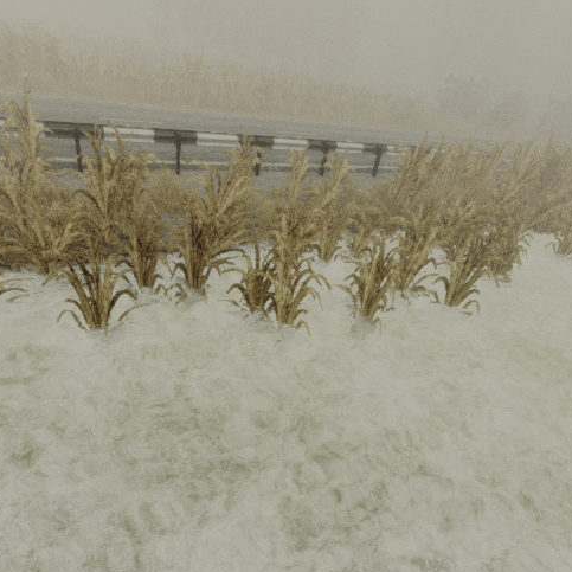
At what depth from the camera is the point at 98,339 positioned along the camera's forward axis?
15.2 ft

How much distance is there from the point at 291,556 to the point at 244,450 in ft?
3.55

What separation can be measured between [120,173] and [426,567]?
5.52 meters

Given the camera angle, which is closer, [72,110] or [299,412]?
[299,412]

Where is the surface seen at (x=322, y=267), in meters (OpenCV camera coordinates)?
(0.67, -0.35, 6.92)

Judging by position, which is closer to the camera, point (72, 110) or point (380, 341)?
point (380, 341)

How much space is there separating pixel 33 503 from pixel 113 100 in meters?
15.0

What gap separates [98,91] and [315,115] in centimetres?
1092

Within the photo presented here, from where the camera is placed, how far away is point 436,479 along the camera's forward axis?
412cm

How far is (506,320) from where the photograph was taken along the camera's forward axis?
723 cm

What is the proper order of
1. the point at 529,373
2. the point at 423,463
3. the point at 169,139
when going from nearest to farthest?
the point at 423,463 → the point at 529,373 → the point at 169,139

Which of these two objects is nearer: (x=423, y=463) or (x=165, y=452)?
(x=165, y=452)

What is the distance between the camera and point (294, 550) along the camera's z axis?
3328 millimetres

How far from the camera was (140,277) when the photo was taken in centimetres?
518

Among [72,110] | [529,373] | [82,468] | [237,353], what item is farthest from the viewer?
[72,110]

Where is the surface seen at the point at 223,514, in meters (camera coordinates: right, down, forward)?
(-0.57, 2.08, 3.49)

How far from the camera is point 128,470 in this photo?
370 centimetres

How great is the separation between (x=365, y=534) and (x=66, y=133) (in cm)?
840

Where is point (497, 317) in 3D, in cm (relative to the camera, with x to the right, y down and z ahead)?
(411, 62, 725)
